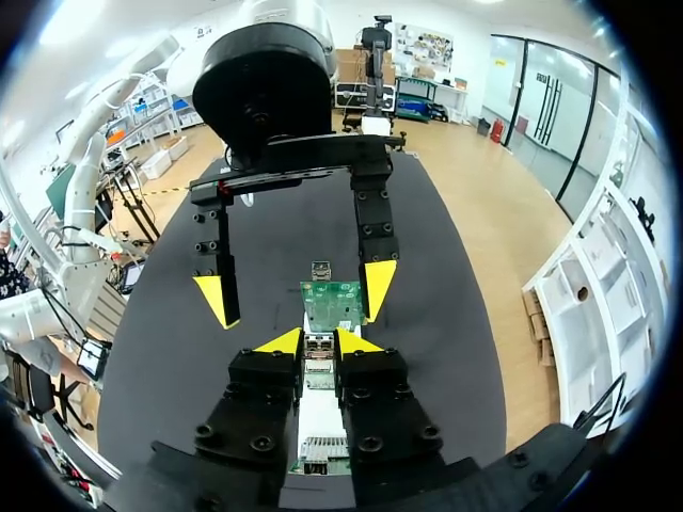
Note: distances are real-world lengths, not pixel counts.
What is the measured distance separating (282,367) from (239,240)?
38.5 cm

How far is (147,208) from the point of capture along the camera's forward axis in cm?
188.5

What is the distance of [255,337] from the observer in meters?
0.297

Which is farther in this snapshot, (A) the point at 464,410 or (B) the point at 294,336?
(A) the point at 464,410

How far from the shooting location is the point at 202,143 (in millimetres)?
2908

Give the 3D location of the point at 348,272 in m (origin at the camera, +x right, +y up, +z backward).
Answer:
(0.034, -0.038, -0.367)

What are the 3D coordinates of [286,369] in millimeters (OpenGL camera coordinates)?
(-15, -44, -74)

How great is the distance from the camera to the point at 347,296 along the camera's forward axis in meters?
0.203

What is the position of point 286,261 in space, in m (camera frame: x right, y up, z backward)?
(-0.071, -0.022, -0.384)

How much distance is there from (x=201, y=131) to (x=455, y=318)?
4659 mm

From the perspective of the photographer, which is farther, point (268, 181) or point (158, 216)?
point (158, 216)

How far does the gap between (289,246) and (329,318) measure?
0.197 m

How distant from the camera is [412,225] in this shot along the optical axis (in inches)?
17.02

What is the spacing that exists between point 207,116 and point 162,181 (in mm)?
3072

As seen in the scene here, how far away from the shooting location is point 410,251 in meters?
0.390

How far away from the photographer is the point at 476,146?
8.281 ft

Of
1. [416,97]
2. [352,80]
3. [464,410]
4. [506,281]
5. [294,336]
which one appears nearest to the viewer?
[294,336]

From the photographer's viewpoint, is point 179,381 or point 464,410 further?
point 179,381

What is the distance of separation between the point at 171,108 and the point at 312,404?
4.776 meters

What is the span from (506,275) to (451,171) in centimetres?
129.8

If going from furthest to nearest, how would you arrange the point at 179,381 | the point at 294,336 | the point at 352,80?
the point at 352,80, the point at 179,381, the point at 294,336

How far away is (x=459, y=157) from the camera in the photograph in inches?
88.20

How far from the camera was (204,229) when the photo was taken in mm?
136
